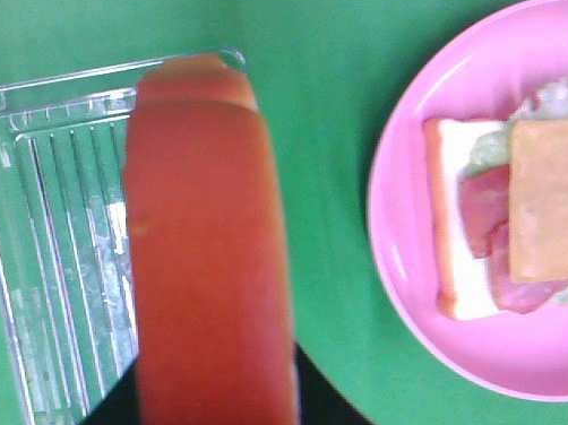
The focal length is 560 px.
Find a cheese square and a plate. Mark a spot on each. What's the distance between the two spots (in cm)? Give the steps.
Cheese square: pixel (543, 146), depth ≈ 28.3 cm
Plate: pixel (524, 46), depth ≈ 29.4 cm
Gap across the image ≈ 5.4 cm
Depth gap = 29.4 − 28.3 = 1.1 cm
Straight-line distance = √(gap across the image² + depth gap²) = √(5.4² + 1.1²) = 5.5 cm
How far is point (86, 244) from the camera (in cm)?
31.0
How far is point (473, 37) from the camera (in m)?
0.279
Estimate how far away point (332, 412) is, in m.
0.084
